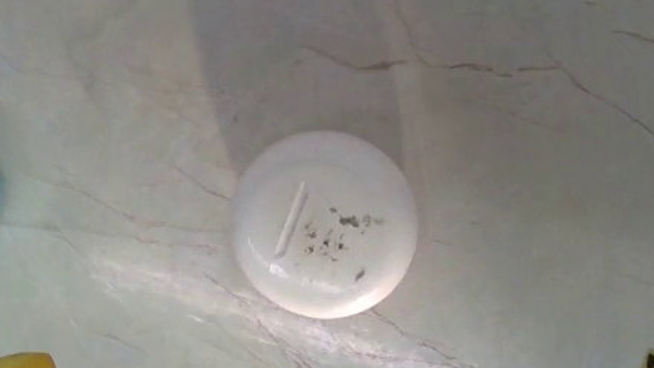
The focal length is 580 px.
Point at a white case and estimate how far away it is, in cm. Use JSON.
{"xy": [324, 222], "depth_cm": 14.5}
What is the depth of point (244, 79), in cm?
16.6
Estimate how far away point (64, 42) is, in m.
0.176
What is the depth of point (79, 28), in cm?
17.4
